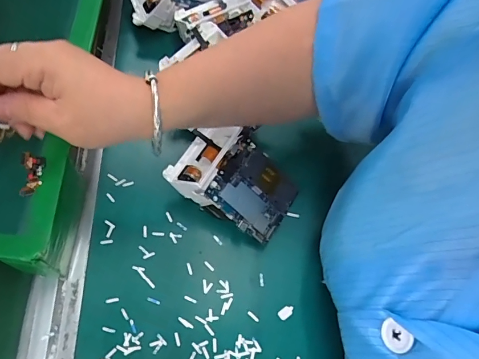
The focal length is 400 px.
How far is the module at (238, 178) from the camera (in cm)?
38.3
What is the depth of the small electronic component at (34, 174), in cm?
30.9
